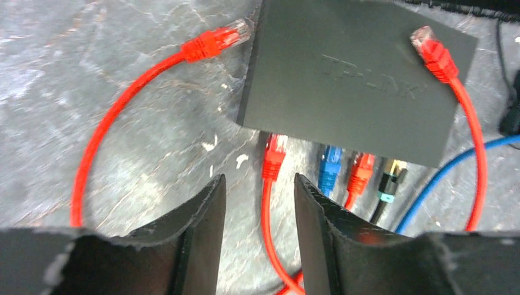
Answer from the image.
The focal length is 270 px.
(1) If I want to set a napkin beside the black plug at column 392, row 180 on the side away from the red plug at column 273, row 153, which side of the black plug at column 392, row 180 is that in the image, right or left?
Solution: Right
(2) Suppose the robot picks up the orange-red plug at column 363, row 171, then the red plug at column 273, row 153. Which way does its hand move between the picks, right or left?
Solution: Left
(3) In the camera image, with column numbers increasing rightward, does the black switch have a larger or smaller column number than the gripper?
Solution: Larger
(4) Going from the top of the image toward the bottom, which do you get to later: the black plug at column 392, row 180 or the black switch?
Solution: The black plug
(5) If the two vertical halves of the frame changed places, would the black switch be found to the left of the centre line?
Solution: Yes
